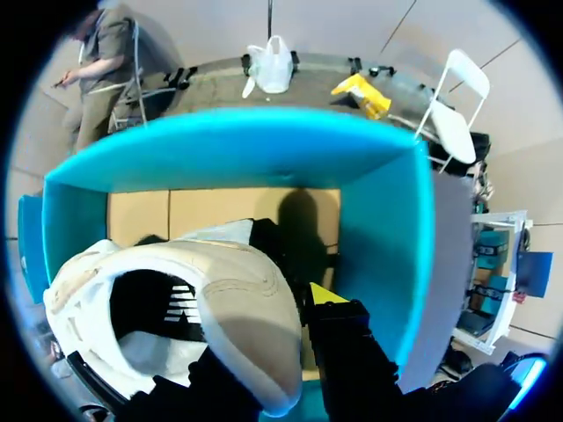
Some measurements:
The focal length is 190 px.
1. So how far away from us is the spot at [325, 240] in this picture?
21.1 centimetres.
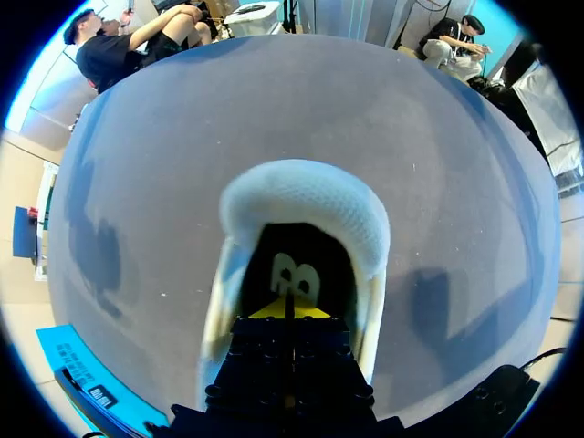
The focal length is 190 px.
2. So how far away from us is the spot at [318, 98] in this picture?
17.3 centimetres.
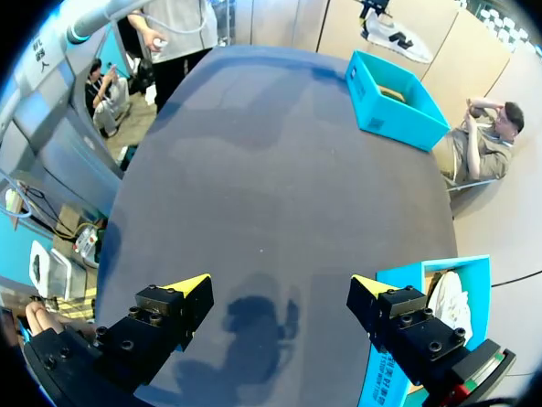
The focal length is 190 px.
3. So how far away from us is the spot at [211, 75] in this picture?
60.4 centimetres.
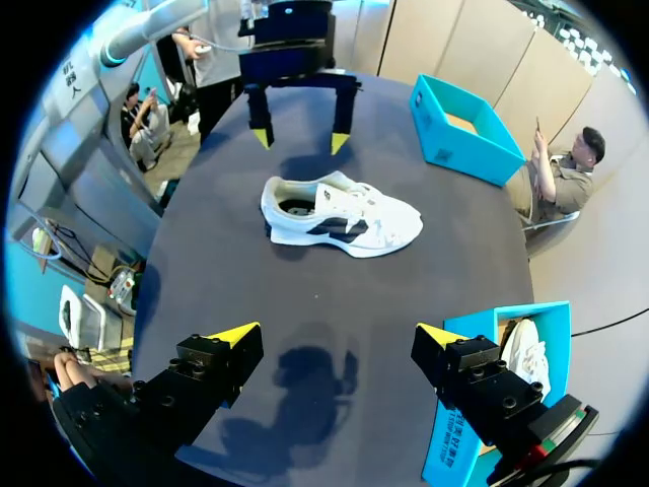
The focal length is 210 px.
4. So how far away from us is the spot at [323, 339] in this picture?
33.2 centimetres.
